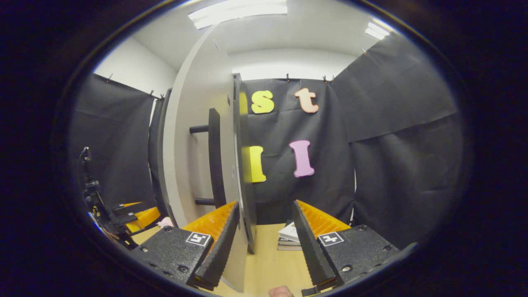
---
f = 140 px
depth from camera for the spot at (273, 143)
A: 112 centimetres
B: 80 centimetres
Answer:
A: 112 centimetres
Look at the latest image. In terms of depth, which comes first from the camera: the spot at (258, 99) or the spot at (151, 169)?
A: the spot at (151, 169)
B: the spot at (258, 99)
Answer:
A: the spot at (151, 169)
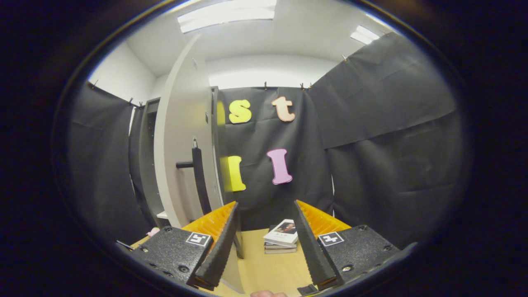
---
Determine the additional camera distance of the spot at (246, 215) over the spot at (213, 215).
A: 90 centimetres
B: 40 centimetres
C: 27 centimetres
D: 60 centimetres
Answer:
A: 90 centimetres
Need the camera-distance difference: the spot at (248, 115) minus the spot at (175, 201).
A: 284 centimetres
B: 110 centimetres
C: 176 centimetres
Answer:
B: 110 centimetres
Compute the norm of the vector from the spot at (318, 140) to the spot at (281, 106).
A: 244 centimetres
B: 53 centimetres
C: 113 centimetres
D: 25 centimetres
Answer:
B: 53 centimetres
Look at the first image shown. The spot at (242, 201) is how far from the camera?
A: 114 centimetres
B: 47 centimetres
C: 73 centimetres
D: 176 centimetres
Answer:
B: 47 centimetres
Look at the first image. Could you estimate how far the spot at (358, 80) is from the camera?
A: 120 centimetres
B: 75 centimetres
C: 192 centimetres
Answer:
B: 75 centimetres
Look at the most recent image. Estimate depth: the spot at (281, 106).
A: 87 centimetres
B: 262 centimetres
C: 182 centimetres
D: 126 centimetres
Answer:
D: 126 centimetres
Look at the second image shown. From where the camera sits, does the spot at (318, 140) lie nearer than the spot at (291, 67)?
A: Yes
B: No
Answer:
A: Yes
